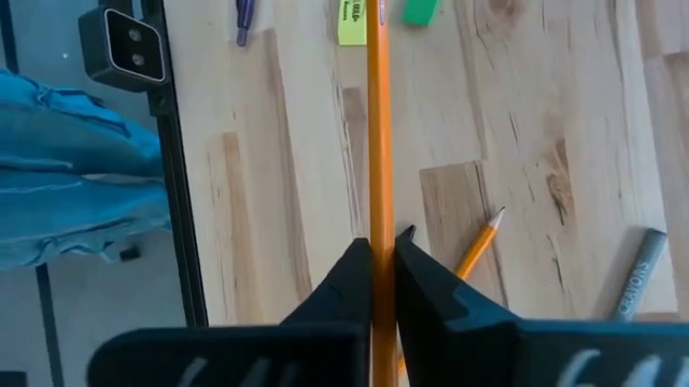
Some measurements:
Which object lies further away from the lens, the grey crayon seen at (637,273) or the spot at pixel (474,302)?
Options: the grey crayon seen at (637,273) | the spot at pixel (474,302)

the grey crayon seen at (637,273)

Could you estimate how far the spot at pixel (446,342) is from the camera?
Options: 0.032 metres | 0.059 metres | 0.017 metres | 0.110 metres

0.059 metres

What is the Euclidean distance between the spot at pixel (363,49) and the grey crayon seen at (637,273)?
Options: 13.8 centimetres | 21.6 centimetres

21.6 centimetres

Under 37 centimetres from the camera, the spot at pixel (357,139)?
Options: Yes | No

Yes

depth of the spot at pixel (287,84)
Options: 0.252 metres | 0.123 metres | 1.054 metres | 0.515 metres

0.252 metres

